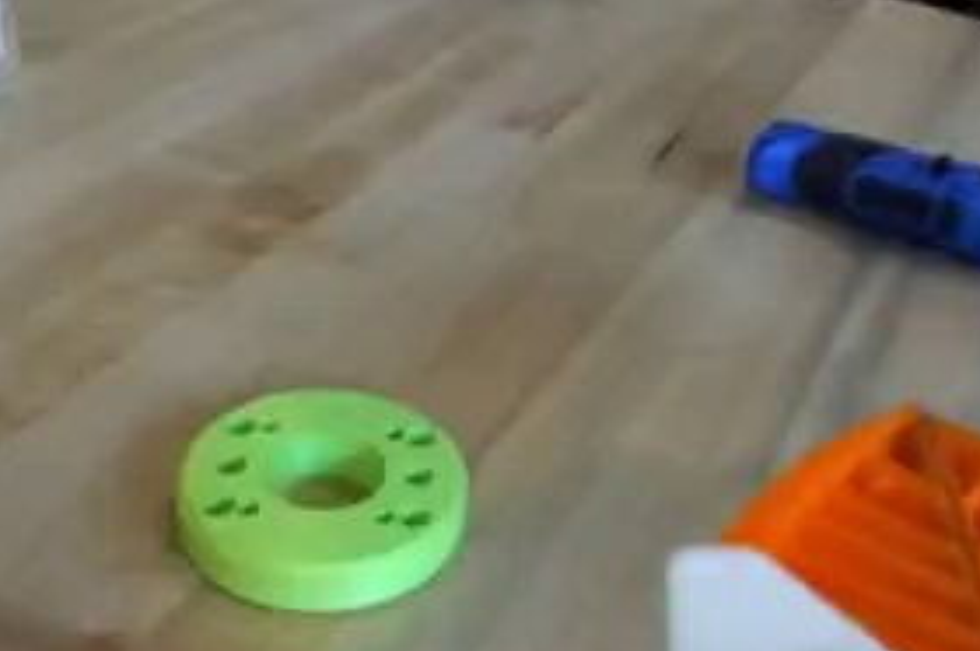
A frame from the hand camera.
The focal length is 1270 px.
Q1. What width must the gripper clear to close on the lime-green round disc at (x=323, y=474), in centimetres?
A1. 8.7 cm.

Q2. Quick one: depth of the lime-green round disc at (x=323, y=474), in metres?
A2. 0.419 m.

